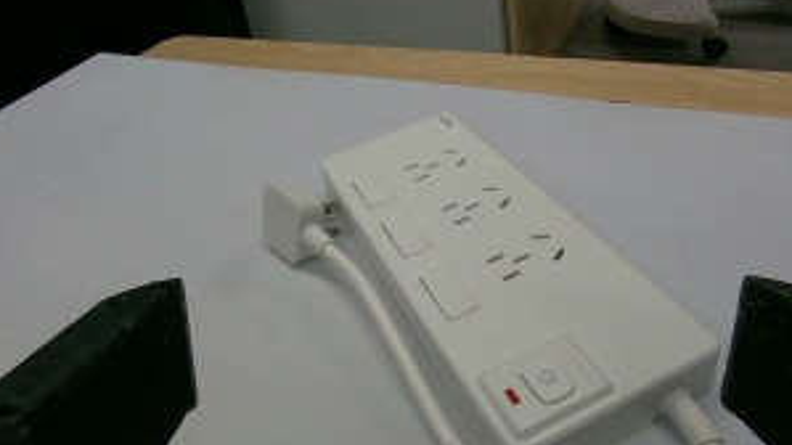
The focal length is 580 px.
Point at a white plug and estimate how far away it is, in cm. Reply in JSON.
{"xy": [287, 221], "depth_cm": 29.6}
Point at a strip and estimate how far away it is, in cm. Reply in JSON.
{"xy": [509, 300], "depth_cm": 22.9}
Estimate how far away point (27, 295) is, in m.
0.330
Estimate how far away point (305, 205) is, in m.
0.286
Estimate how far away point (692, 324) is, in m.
0.206
